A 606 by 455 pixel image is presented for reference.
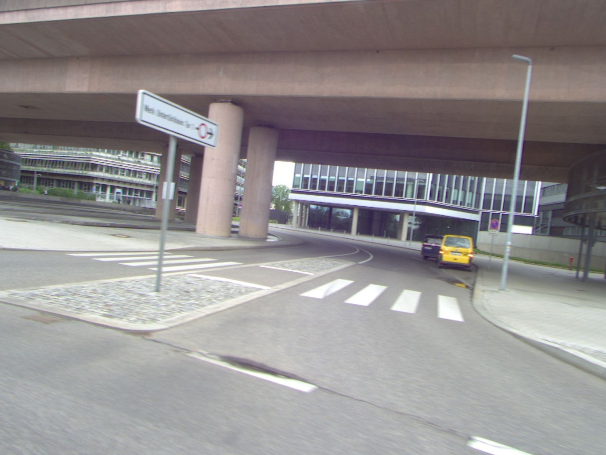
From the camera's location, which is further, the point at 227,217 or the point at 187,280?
the point at 227,217

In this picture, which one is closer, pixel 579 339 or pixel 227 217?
pixel 579 339

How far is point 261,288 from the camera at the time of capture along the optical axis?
31.7 ft

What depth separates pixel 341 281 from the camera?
1275cm

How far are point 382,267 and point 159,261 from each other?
10619mm

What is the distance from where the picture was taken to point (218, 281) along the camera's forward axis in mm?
9901

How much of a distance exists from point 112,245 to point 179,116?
920 centimetres

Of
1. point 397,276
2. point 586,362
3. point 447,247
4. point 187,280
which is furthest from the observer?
point 447,247

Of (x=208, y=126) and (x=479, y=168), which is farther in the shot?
(x=479, y=168)

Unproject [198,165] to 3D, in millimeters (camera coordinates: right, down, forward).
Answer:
(-11817, -6755, 49453)

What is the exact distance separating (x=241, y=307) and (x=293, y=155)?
35.6 metres

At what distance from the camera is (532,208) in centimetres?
6579

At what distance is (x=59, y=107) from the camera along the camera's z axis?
3414cm

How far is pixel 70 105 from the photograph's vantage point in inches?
1290

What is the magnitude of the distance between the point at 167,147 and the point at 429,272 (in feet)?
108

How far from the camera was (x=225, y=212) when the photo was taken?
25.1 metres

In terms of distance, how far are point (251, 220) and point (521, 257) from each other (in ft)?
112

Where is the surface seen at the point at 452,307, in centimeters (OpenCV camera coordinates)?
(368, 190, 1056)

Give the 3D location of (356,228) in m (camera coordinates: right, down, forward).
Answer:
(8.72, 0.15, 70.19)

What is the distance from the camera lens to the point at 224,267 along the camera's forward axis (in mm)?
12755

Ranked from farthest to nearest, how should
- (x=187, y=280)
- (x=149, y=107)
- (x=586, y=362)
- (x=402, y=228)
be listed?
1. (x=402, y=228)
2. (x=187, y=280)
3. (x=149, y=107)
4. (x=586, y=362)

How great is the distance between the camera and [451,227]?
70635mm

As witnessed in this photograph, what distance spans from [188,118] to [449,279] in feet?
47.0
